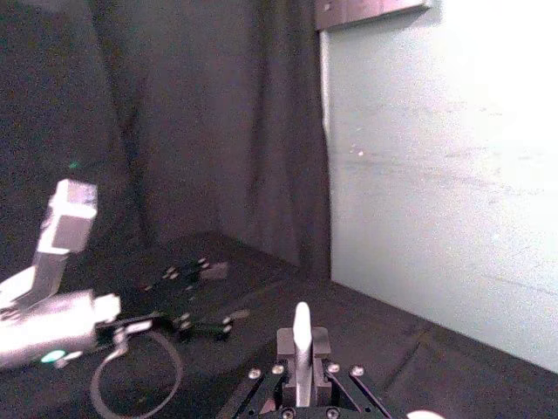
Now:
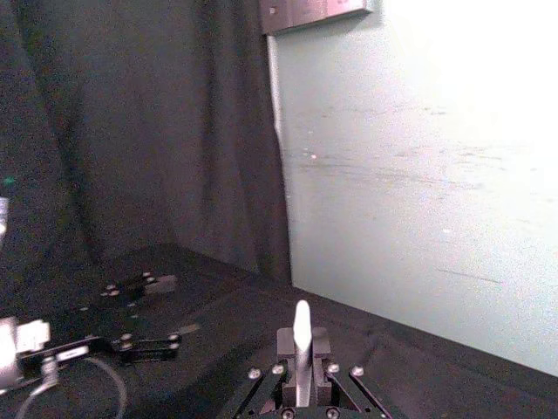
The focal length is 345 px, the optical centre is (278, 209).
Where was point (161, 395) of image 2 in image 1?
[212, 373]
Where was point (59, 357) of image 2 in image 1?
[128, 329]
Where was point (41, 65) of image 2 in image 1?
[111, 62]
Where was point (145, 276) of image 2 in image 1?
[200, 262]
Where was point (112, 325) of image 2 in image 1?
[171, 304]
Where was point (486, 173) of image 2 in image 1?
[544, 178]
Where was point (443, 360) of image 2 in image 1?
[486, 366]
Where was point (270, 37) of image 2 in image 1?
[323, 33]
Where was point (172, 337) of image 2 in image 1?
[225, 320]
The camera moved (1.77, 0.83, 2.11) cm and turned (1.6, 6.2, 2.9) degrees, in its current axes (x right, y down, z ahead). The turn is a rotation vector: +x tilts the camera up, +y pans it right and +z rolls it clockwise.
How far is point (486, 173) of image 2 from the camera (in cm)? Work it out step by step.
Match in image 1: (544, 178)
Lens distortion: small
Without the rotation = (544, 178) rotated by (-1.6, -6.2, -2.9) degrees = (487, 178)
Parallax in y = 178 - 173 = 5 px, too small to triangulate
Depth: about 63.2 cm
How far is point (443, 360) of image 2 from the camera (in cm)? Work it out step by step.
Match in image 1: (486, 366)
Lens distortion: small
Without the rotation = (486, 366) rotated by (-1.6, -6.2, -2.9) degrees = (448, 359)
Parallax in x = 448 - 443 = 5 px, too small to triangulate
Depth: about 41.1 cm
